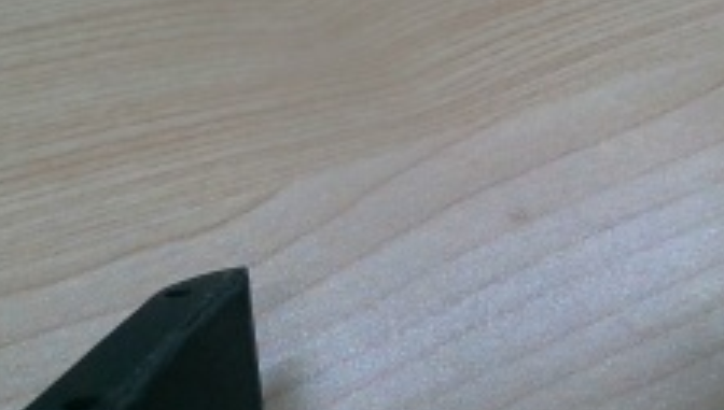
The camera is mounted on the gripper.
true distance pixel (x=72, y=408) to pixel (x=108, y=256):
6 cm
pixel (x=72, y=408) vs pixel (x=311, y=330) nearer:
pixel (x=72, y=408)
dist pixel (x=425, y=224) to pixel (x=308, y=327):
3 cm
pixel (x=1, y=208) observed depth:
13 cm
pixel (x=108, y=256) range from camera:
12 cm
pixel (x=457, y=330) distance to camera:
11 cm
